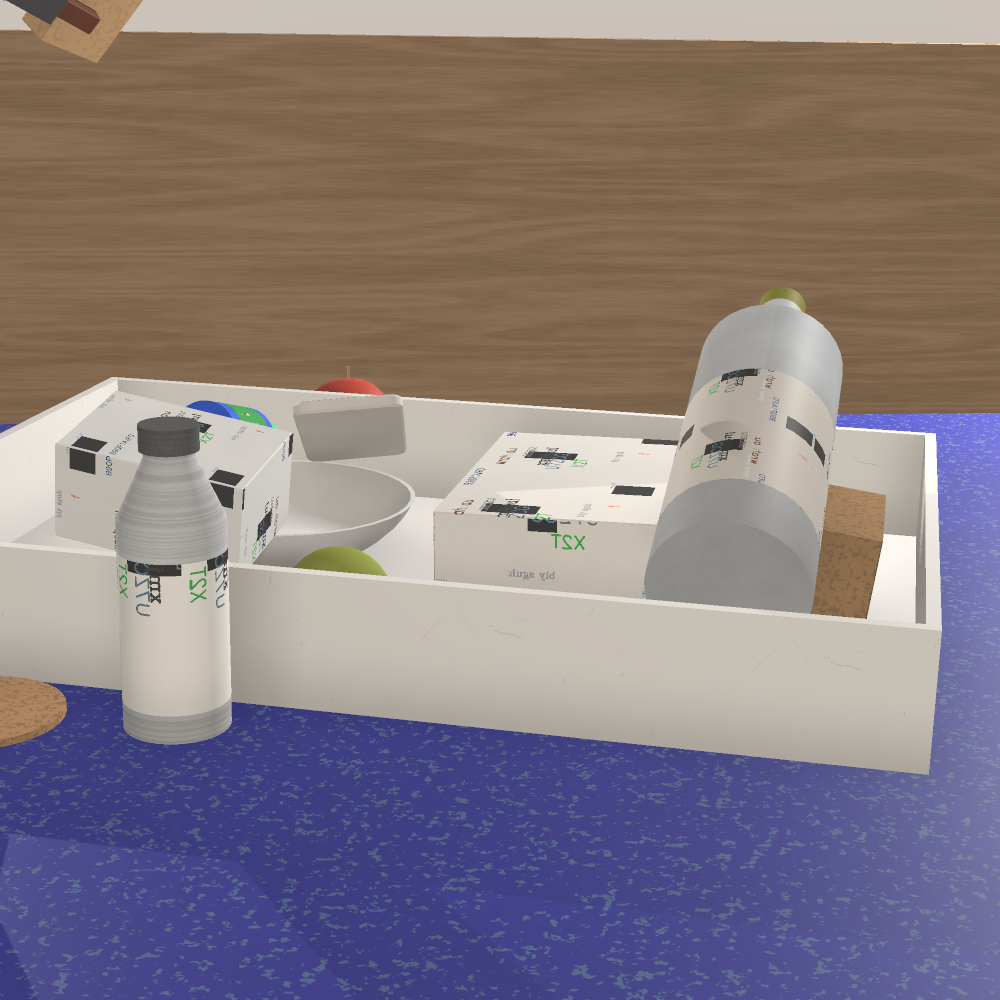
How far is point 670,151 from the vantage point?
169.7 centimetres

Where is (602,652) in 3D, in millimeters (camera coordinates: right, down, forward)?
(51, 76, 925)

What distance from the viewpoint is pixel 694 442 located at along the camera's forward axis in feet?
3.35

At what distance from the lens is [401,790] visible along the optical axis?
0.88 m

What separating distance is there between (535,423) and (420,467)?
0.09 metres

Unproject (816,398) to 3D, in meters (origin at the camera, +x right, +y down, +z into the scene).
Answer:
(0.181, -0.058, 1.059)

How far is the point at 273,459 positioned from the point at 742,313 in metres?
0.30

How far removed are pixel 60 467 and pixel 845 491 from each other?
466mm

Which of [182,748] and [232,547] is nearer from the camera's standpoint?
[182,748]

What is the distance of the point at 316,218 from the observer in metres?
1.67

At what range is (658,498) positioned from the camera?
1133mm

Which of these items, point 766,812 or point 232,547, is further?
point 232,547

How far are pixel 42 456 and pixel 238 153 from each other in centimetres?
48.6

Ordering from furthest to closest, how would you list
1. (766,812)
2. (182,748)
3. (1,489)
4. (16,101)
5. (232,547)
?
(16,101) → (1,489) → (232,547) → (182,748) → (766,812)

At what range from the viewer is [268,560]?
1.14 meters

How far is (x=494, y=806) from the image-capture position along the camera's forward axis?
86.2cm

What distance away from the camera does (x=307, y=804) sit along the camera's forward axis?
2.824 ft

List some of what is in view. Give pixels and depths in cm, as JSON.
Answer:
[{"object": "box", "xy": [849, 552], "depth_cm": 103.7}]
